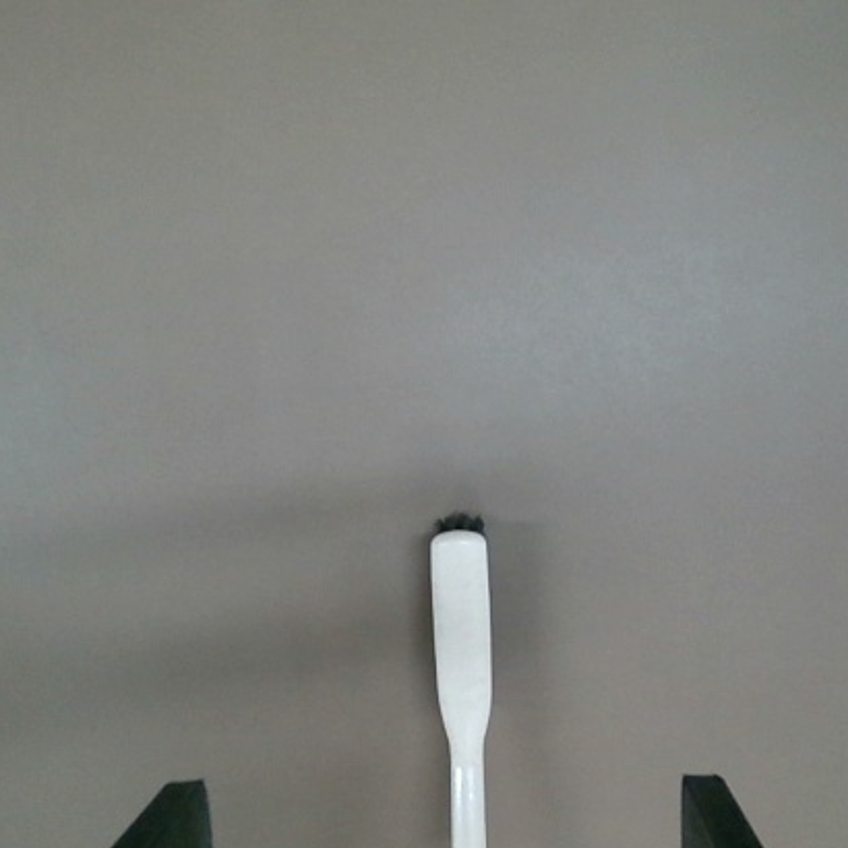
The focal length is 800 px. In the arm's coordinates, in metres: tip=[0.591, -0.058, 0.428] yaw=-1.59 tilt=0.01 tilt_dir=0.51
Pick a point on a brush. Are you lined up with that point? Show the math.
Brush: at (460, 559)
Spot straight below the gripper: (481, 516)
Gap right in the picture: about -0.015 m
Gap up in the picture: about -0.022 m
Picture right, in the arm's axes = (cos(yaw), sin(yaw)) = (cos(-1.59), sin(-1.59)) = (-0.019, -1.000)
Picture up, in the arm's axes = (-sin(yaw), cos(yaw)) = (1.000, -0.019)
Move = gap right * picture right + gap up * picture up = -0.015 * (-0.019, -1.000) + (-0.022) * (1.000, -0.019) = (-0.022, 0.015) m
Goal = tip + move = (0.591, -0.058) + (-0.022, 0.015) = (0.569, -0.043) m
Length of the move = sqrt((-0.022)^2 + 0.015^2) = 0.027 m
Lined up (within 0.02 m)? 0.027 >= 0.02, so no
